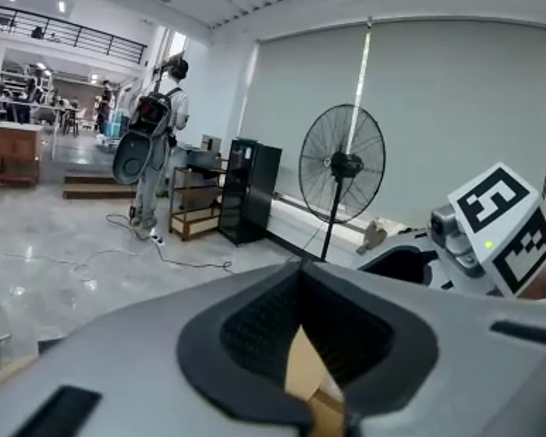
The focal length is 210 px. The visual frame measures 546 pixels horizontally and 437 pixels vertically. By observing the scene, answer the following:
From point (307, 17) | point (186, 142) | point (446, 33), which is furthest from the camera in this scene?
point (186, 142)

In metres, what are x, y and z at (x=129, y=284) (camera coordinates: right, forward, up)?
(-0.999, 1.418, -0.507)

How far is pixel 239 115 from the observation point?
2.928 metres

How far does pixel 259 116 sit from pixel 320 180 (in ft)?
5.813

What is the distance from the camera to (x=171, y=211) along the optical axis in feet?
7.396

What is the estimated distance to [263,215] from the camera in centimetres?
242.5

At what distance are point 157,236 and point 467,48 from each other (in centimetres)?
333.5

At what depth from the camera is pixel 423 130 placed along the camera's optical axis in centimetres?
147.1

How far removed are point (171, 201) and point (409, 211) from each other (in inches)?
93.04

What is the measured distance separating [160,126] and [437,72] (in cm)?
257.5

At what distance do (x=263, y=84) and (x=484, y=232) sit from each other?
311.4 cm

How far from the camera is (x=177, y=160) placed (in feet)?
8.836

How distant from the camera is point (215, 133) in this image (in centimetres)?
311.1

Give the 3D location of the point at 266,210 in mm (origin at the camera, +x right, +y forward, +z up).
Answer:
(-72, 2416, 92)

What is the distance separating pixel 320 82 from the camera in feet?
6.684

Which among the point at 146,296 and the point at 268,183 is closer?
the point at 146,296

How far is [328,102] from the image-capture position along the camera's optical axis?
2.026 m

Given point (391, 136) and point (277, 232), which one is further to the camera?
point (277, 232)

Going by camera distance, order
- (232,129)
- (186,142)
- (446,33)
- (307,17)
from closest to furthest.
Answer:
(446,33)
(307,17)
(232,129)
(186,142)

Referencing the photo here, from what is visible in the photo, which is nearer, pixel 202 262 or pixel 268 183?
pixel 202 262

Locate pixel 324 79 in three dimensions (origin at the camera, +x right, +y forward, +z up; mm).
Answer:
(565, 1995, 1534)

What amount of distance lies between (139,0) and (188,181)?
2.895 m

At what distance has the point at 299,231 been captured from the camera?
7.480 ft
